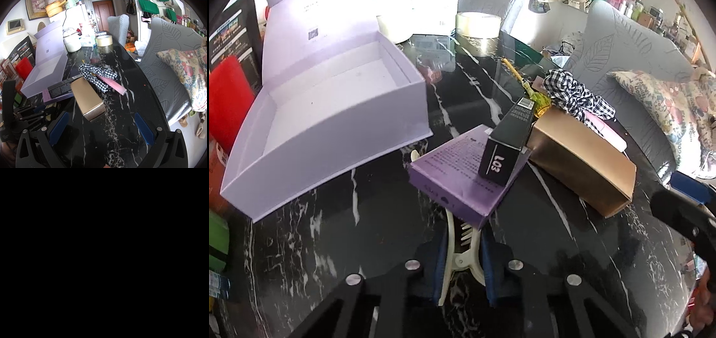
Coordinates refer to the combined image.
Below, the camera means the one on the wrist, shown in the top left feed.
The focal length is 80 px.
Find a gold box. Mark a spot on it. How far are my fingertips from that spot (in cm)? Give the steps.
Where the fingertips would meet: at (102, 110), depth: about 12.9 cm
Gold box: at (88, 97), depth: about 15.8 cm
Forward = object depth - fingertip depth = 15.8 - 12.9 = 2.9 cm
Right of the fingertips: about -2.9 cm
Down from the fingertips: about -1.9 cm
Distance = sqrt(forward^2 + right^2 + down^2) = sqrt(2.9^2 + (-2.9)^2 + (-1.9)^2) = 4.5 cm
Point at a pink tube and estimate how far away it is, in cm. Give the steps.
Pixel: (113, 86)
Edge pixels: (102, 76), (125, 93)
Apparent size = sqrt((125 - 102)^2 + (93 - 76)^2) = 29 px
Actual size: about 6.9 cm
Distance from the camera = focal length * actual size / apparent size = 80 * 6.9 / 29 = 19.0 cm
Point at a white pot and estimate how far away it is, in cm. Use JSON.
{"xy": [72, 41], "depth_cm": 39.1}
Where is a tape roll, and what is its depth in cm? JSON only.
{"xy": [104, 40], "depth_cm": 39.7}
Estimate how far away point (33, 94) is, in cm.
25.5
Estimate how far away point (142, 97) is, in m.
0.177
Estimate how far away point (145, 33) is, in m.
1.375
